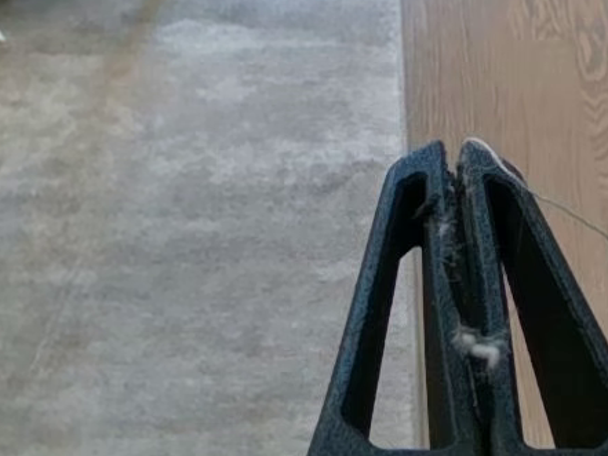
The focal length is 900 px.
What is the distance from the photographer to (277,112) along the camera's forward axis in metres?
1.343

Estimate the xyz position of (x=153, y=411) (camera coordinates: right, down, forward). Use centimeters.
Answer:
(-17.8, 22.1, 109.2)

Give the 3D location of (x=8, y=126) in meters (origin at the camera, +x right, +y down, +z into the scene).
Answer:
(-0.435, -0.151, 1.364)

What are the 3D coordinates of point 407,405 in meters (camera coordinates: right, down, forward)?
(0.124, 0.211, 1.054)

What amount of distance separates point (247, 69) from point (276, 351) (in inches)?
19.18

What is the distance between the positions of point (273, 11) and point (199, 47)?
0.138 metres

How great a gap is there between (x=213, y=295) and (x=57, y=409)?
23.4 centimetres

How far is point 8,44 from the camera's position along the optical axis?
1.459m

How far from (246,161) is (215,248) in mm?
150

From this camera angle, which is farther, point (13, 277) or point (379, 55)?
point (379, 55)

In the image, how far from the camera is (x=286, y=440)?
41.68 inches

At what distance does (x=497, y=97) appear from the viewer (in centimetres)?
133.0

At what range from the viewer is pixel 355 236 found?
1209mm

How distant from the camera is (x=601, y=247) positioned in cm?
117.1

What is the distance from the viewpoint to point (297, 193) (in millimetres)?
1256

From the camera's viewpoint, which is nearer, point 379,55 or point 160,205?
point 160,205

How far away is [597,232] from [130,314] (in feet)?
2.063

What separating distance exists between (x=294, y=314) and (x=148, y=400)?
20.7 centimetres

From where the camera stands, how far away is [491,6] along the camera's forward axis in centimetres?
144.1

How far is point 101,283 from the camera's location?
3.929 feet
